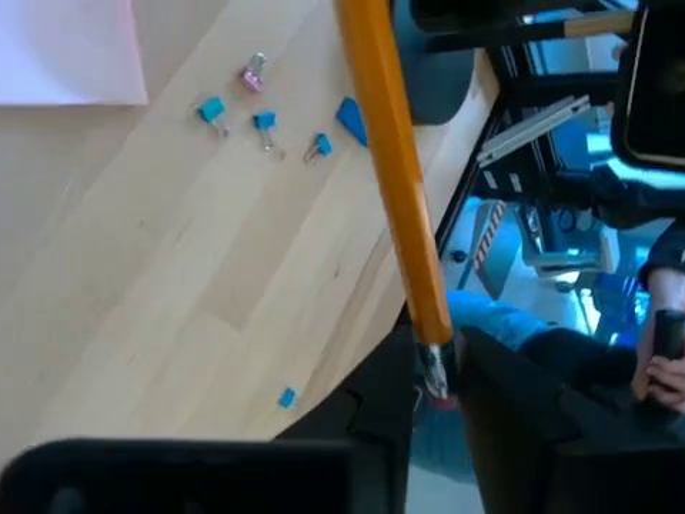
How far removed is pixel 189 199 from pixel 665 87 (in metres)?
0.26

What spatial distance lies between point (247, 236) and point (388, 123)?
0.27m

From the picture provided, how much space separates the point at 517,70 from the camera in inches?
23.17

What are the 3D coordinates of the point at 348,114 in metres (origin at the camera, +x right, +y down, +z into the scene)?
(0.006, -0.119, 0.390)

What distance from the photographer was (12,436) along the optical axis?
0.25 meters

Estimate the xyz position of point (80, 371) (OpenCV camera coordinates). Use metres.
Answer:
(-0.146, 0.065, 0.270)

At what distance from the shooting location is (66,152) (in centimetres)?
24.7

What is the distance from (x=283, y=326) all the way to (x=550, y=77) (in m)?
0.46

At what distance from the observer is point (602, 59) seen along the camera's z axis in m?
0.53

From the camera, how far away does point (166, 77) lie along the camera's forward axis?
0.909ft

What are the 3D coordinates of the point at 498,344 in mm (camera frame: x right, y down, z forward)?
(30, 17, 87)

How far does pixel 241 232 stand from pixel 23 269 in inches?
5.12

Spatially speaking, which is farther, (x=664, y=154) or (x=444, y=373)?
(x=664, y=154)

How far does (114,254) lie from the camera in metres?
0.27

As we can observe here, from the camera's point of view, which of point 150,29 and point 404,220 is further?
point 150,29

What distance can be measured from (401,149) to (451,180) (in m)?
0.49

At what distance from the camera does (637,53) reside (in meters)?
0.12

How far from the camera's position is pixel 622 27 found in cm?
32.6

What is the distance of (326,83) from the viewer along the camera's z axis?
36.9cm

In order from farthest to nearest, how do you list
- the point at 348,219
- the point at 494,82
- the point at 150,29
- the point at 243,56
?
the point at 494,82 > the point at 348,219 > the point at 243,56 > the point at 150,29

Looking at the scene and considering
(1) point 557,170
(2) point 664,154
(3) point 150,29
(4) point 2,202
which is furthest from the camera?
(1) point 557,170

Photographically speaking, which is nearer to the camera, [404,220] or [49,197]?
[404,220]

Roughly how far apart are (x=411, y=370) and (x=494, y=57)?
58.4 centimetres
